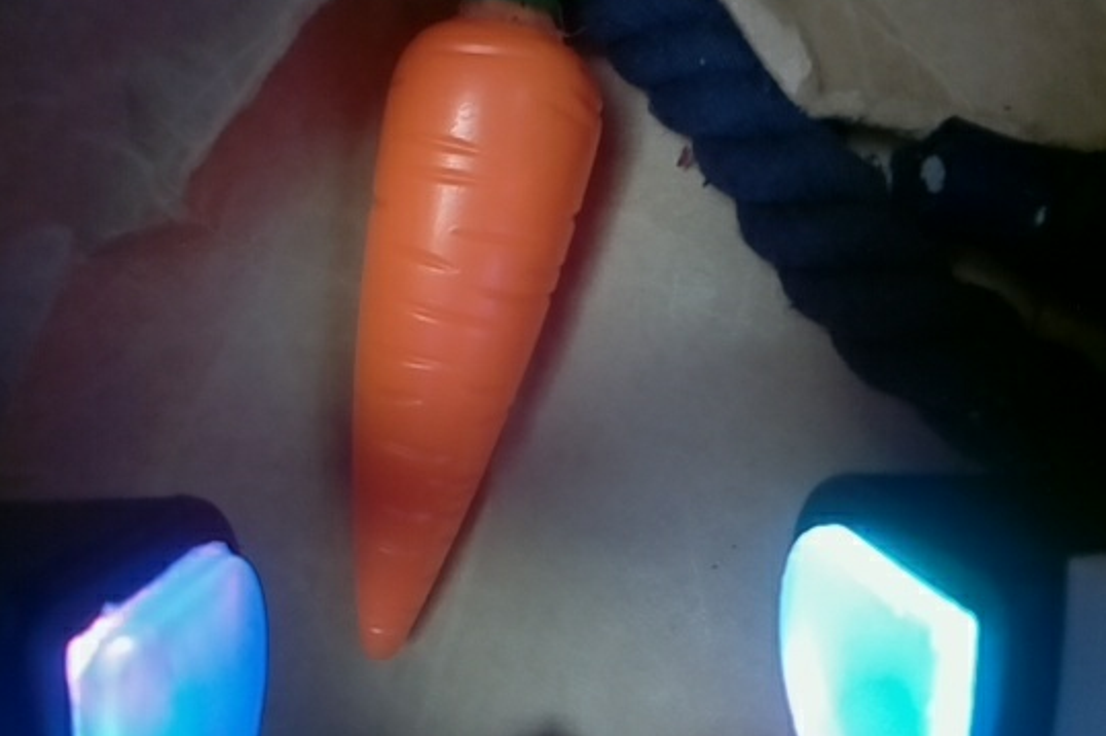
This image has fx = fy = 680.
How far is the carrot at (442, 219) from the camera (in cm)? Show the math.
Actual size ≈ 2.7 cm
Opposite edges: (372, 206), (568, 243)
Size in the image = √((568 − 372)² + (243 − 206)²) = 199 px
Distance from the camera = focal length × actual size ÷ size in the image = 680 × 2.7 ÷ 199 = 9.2 cm
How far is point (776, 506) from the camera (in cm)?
9.2
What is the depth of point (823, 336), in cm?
9.1
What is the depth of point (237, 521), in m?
0.102
